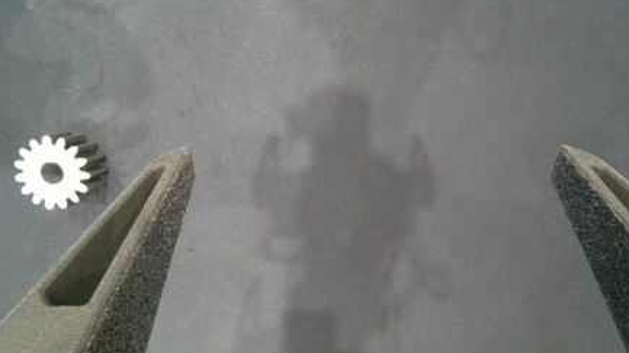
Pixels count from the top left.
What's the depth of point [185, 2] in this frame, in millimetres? 332 millimetres
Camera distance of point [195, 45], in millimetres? 337 millimetres
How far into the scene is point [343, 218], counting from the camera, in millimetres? 358 millimetres
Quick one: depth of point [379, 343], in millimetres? 375 millimetres
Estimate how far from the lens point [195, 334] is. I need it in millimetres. 376 millimetres
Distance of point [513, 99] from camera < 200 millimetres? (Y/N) N
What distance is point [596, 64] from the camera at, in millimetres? 334 millimetres
